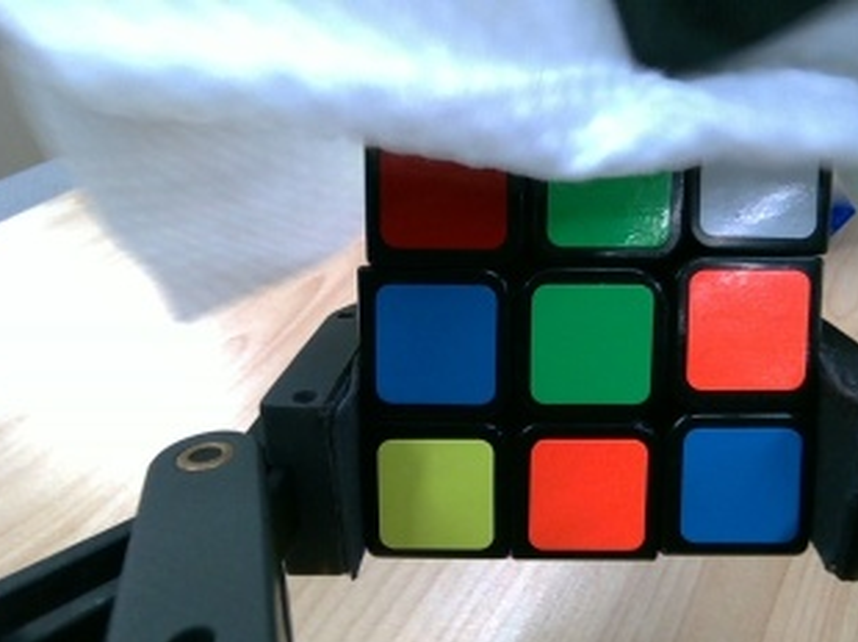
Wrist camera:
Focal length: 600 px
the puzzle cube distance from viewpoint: 8 cm
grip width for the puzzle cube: 6 cm
